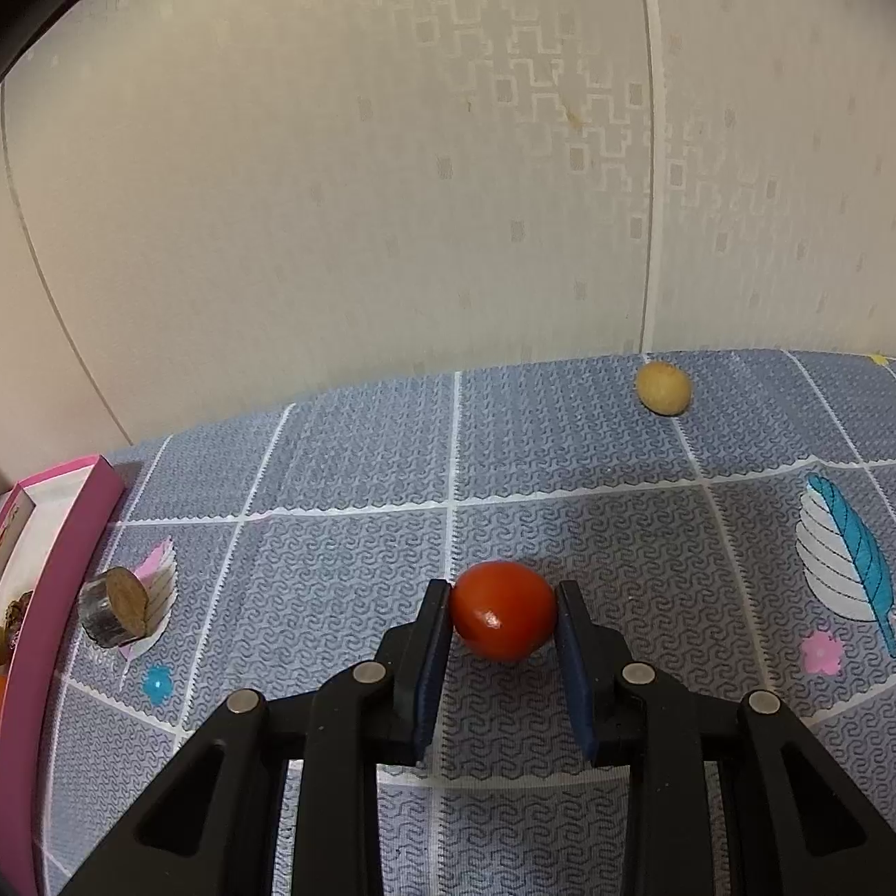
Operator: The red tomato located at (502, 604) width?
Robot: 2.7 centimeters
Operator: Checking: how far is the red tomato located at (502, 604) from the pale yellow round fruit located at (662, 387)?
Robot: 14.1 centimeters
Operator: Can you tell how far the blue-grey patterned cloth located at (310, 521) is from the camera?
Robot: 17.7 centimeters
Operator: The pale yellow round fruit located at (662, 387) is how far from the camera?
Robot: 19.3 centimeters
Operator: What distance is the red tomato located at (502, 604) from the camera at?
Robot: 10.5 centimeters
